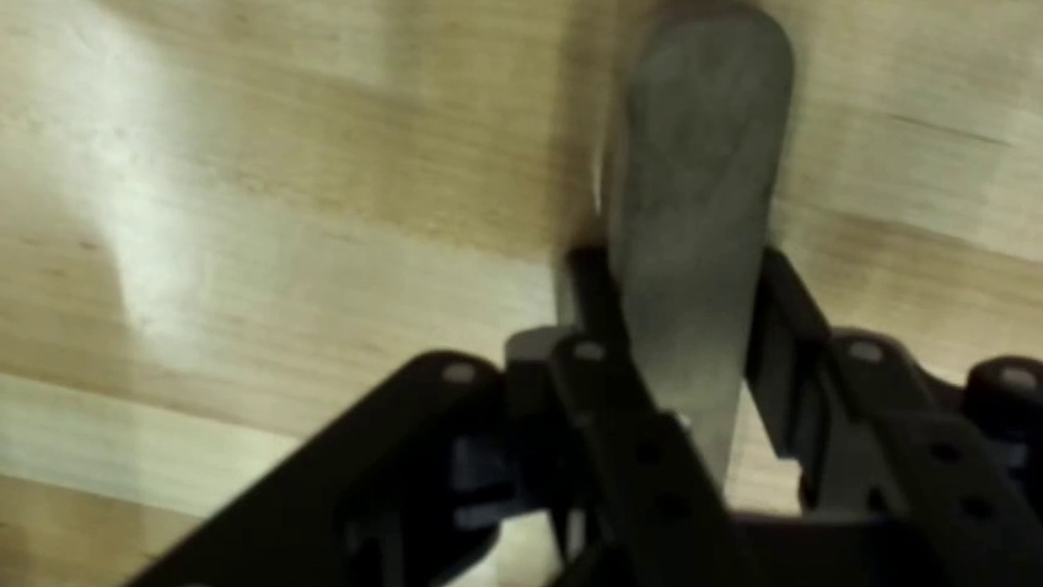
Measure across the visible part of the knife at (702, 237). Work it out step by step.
Actual size ≈ 2.7 cm
Endpoints: (605, 222), (765, 247)
Apparent size = √((765 - 605)² + (247 - 222)²) = 162 px
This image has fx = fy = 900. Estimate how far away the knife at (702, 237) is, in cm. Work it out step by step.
Distance from the camera = focal length · actual size / apparent size = 900 · 2.7 / 162 = 15.0 cm
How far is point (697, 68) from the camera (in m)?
0.139
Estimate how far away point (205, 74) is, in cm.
15.5
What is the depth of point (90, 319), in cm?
17.5
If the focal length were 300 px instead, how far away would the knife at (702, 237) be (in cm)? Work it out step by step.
Distance from the camera = focal length · actual size / apparent size = 300 · 2.7 / 162 = 5.0 cm
